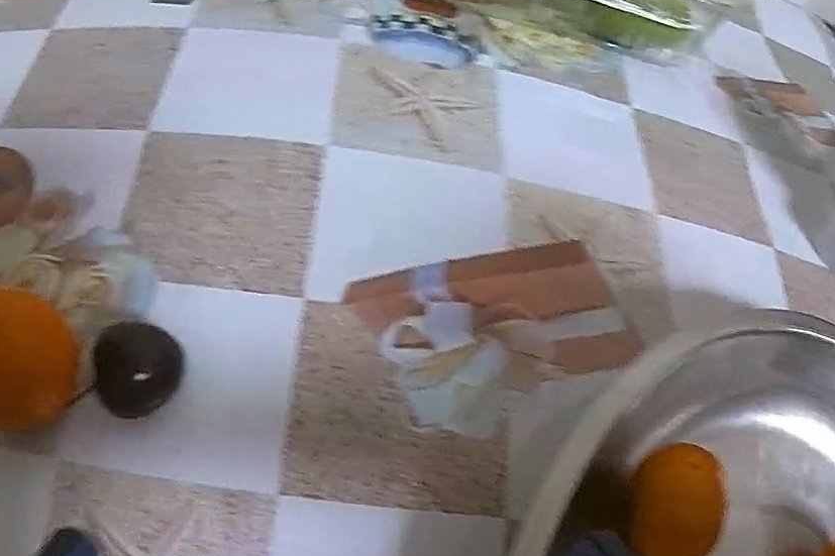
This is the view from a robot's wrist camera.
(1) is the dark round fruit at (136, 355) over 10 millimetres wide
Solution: Yes.
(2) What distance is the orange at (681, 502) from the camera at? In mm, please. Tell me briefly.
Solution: The distance from the camera to the orange at (681, 502) is 146 millimetres.
